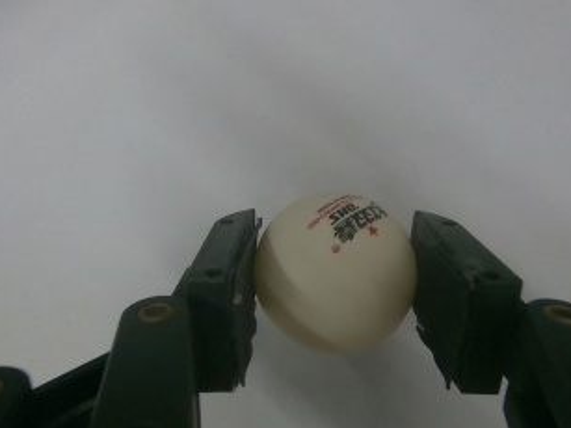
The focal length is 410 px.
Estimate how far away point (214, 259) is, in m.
0.079
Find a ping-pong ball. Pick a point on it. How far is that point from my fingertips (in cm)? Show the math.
Where the fingertips would meet: at (325, 246), depth ≈ 11.2 cm
Ping-pong ball: at (356, 313), depth ≈ 7.7 cm
Ahead = object depth - fingertip depth = 7.7 - 11.2 = -3.5 cm
Right of the fingertips ≈ 0.3 cm
Down from the fingertips ≈ 1.1 cm
Total distance = sqrt(ahead^2 + right^2 + down^2) = sqrt((-3.5)^2 + 0.3^2 + 1.1^2) = 3.7 cm
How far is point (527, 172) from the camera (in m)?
0.156
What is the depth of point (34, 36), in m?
0.168
